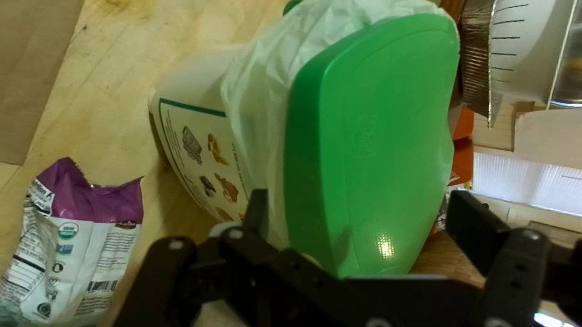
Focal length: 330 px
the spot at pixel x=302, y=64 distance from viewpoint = 6.9 in
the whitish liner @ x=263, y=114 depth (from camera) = 7.5 in
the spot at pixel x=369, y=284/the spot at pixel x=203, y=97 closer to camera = the spot at pixel x=369, y=284
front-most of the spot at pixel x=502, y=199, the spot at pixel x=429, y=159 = the spot at pixel x=429, y=159
